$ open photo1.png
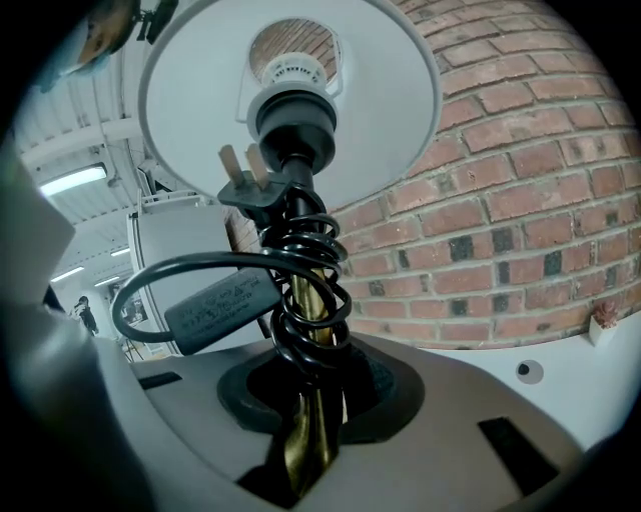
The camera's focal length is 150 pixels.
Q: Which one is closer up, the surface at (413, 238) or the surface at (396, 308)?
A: surface at (413, 238)
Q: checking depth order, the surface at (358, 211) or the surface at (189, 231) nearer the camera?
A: surface at (358, 211)
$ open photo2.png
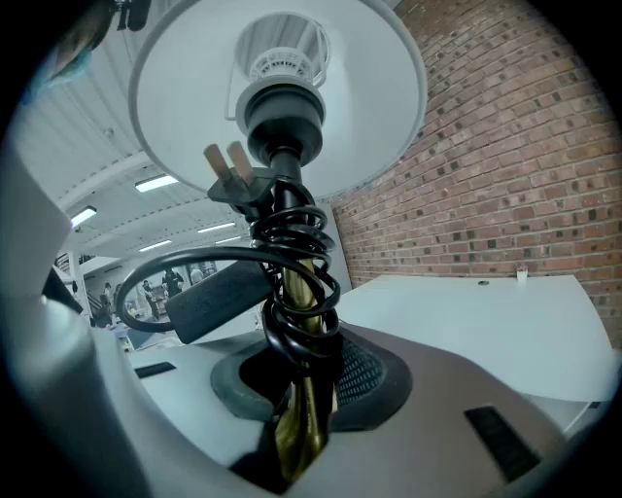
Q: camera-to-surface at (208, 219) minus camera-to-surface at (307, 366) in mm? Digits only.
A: 3826
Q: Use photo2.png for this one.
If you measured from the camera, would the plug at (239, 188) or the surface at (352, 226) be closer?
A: plug at (239, 188)
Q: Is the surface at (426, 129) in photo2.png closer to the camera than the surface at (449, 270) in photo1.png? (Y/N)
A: N
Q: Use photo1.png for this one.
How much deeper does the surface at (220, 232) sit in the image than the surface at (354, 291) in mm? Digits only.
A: 415
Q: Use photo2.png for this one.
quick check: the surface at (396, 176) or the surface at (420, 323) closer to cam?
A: surface at (420, 323)
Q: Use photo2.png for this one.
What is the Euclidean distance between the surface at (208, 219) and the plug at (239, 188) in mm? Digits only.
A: 5036
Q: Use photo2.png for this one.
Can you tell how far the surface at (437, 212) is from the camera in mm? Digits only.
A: 661
